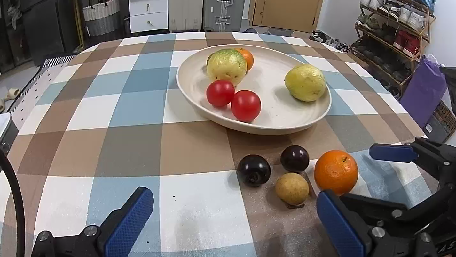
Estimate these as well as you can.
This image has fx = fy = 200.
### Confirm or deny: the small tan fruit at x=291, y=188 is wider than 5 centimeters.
no

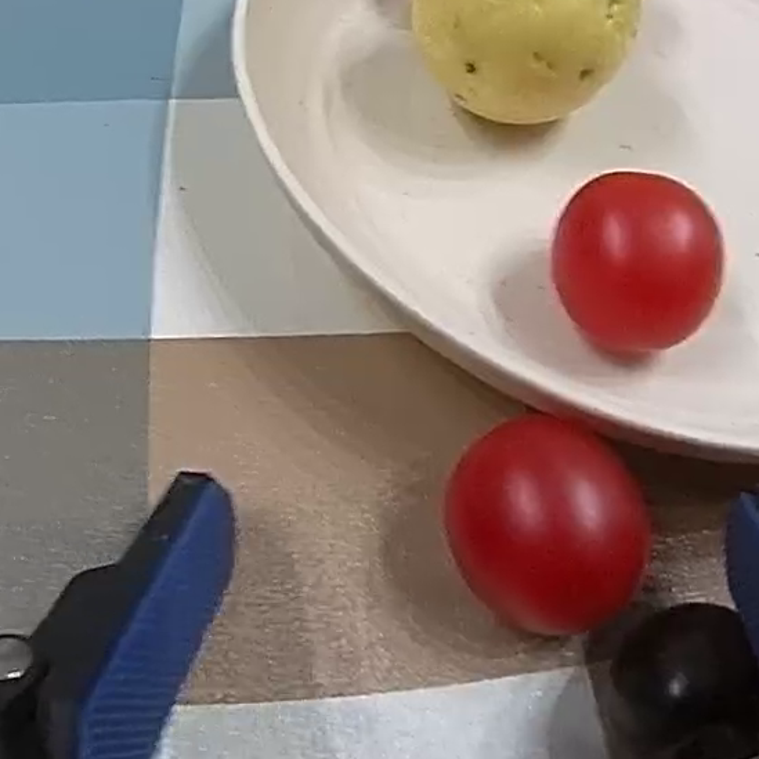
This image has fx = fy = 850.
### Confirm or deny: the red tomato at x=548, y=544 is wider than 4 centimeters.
no

